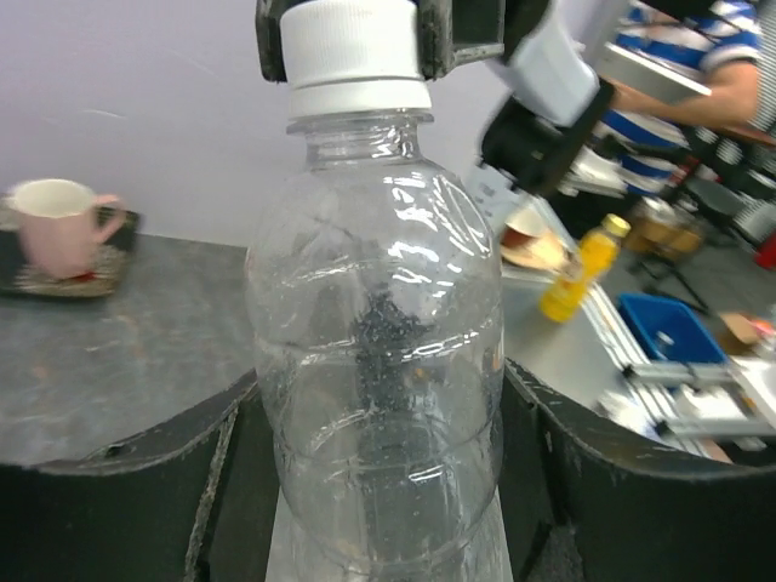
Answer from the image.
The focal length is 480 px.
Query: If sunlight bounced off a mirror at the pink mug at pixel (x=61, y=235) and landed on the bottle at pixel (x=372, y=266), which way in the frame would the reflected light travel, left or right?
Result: right
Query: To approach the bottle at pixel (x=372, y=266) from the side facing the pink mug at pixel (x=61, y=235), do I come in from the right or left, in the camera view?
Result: left
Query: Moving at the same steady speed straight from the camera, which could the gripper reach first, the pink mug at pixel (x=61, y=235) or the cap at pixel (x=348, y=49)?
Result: the cap
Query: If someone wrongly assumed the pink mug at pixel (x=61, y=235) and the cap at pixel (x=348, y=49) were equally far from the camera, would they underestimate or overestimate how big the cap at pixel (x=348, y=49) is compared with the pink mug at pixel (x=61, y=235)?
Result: overestimate
